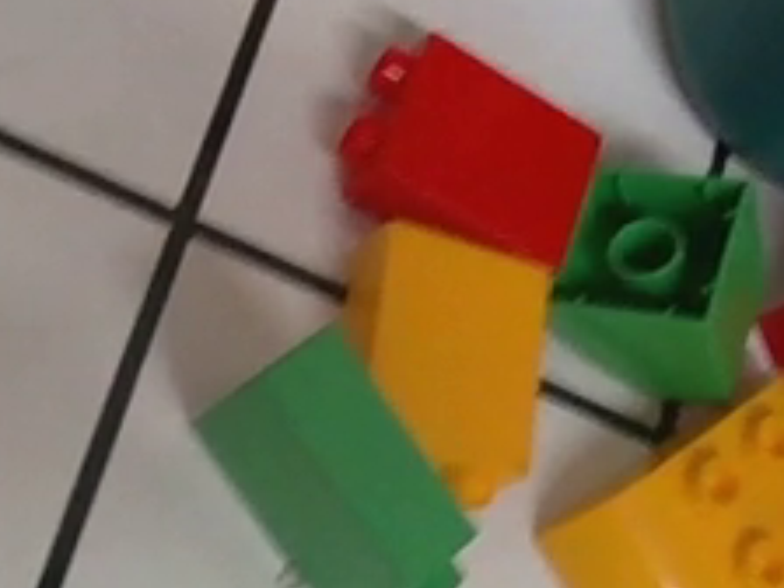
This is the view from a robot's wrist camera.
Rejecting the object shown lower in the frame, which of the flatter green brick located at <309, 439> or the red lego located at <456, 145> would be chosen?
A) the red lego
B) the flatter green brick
A

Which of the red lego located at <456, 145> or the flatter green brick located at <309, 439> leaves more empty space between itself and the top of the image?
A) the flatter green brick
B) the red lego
A

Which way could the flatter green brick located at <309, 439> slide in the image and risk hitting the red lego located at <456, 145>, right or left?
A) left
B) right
B

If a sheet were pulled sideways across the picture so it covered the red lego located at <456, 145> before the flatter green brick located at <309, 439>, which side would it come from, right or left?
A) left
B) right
B

